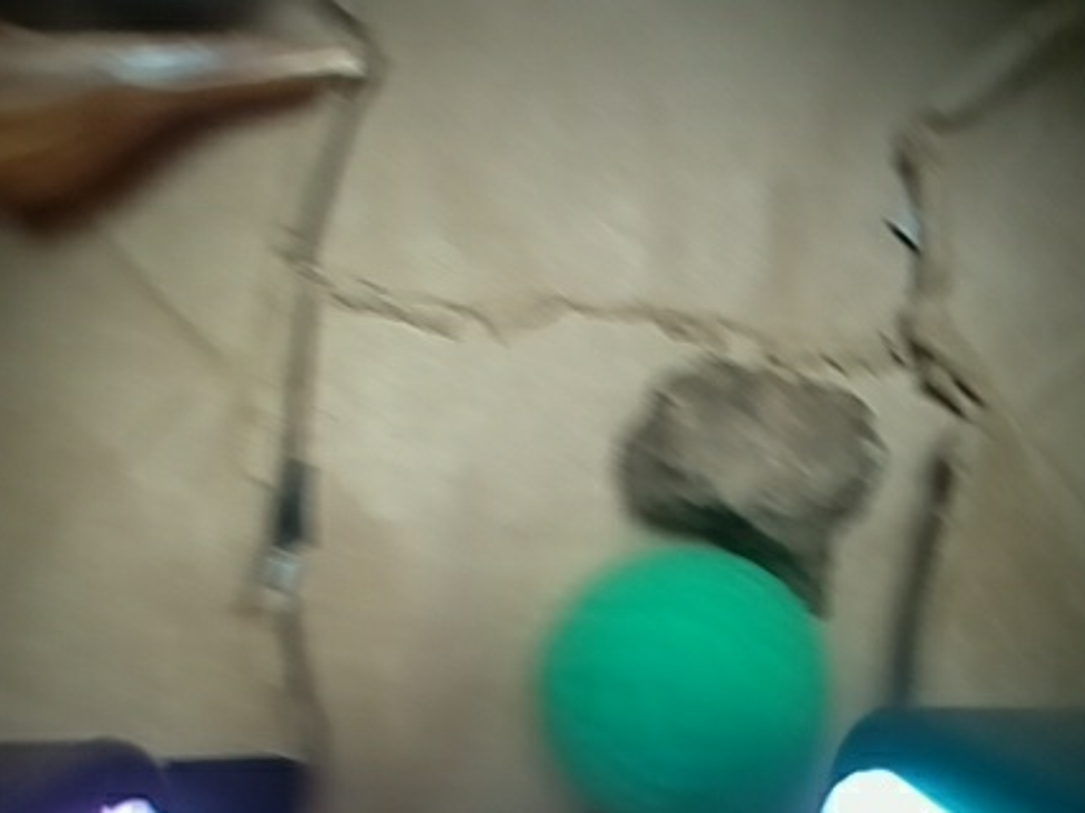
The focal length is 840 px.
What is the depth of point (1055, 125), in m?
0.133
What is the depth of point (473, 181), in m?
0.143
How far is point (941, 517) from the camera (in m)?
0.135
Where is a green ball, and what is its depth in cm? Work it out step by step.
Position in the image: (684, 659)
Edge pixels: (557, 628), (812, 756)
Size in the image = sqrt((812 - 557)**2 + (756 - 628)**2) = 285 px
Actual size ~ 3.8 cm
Depth = focal length * actual size / size in the image = 840 * 3.8 / 285 = 11.2 cm
